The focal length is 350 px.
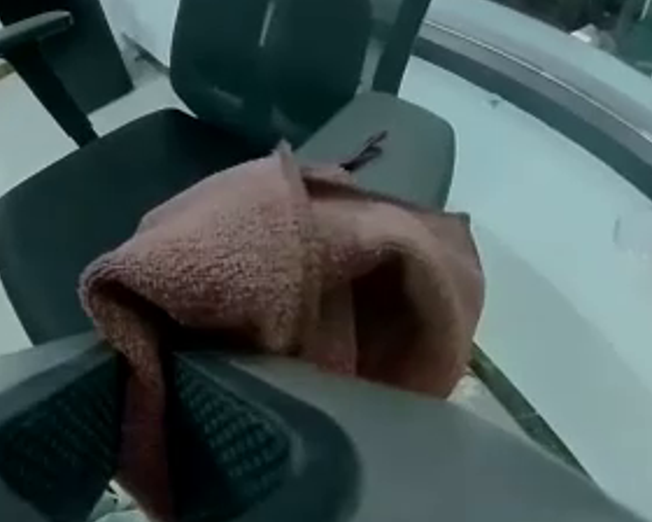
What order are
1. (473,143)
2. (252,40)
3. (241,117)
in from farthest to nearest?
(473,143) > (241,117) > (252,40)

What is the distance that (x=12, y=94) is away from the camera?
1327 millimetres

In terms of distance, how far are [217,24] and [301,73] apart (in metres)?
0.198

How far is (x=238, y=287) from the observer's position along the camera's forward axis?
0.092 metres

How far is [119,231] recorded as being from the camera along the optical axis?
0.475 metres

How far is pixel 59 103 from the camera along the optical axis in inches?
17.70

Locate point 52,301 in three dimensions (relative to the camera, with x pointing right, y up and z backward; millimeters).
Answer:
(-358, -80, -394)

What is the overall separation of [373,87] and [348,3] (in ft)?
0.403

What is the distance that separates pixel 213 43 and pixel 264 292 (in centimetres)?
61.3

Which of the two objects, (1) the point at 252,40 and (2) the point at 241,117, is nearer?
(1) the point at 252,40

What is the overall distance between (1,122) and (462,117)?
2.050 m

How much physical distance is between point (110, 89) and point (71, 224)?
1.176m

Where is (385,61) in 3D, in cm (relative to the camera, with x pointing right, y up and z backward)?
(9.4, 24.8, -43.8)

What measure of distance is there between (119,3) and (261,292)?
181.8 centimetres

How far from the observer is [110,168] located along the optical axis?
53.0cm

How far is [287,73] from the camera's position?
0.504 metres

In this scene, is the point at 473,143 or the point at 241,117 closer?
the point at 241,117

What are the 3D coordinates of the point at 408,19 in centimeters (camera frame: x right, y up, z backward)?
(12.9, 28.8, -40.8)

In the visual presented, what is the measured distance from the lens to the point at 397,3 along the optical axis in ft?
1.324

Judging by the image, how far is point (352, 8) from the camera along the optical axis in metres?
0.424

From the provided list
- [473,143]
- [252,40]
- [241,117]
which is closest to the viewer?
[252,40]

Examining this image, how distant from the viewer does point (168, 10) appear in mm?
959
